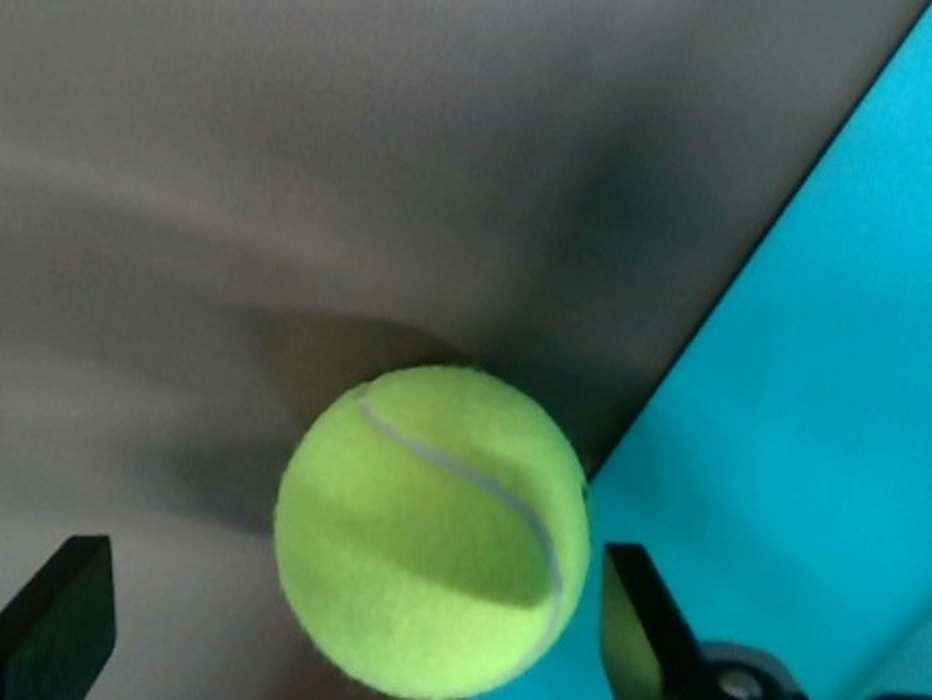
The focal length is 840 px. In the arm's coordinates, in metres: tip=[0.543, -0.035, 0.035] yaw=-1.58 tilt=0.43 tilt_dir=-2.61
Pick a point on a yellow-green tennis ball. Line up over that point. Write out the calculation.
Yellow-green tennis ball: pixel (429, 511)
Spot straight below the gripper: (363, 558)
Gap right in the image ≈ 0.012 m
Gap up in the image ≈ 0.018 m
Image right, in the arm's axes = (cos(yaw), sin(yaw)) = (cos(-1.58), sin(-1.58)) = (-0.009, -1.000)
Image up, in the arm's axes = (-sin(yaw), cos(yaw)) = (1.000, -0.009)
Move = gap right × image right + gap up × image up = 0.012 × (-0.009, -1.000) + 0.018 × (1.000, -0.009) = (0.018, -0.012) m
Target = tip + move = (0.543, -0.035) + (0.018, -0.012) = (0.561, -0.047) m
Distance to move = √(0.018² + (-0.012)²) = 0.022 m
Lined up to begin with (within 0.02 m)? 0.022 ≥ 0.02, so no
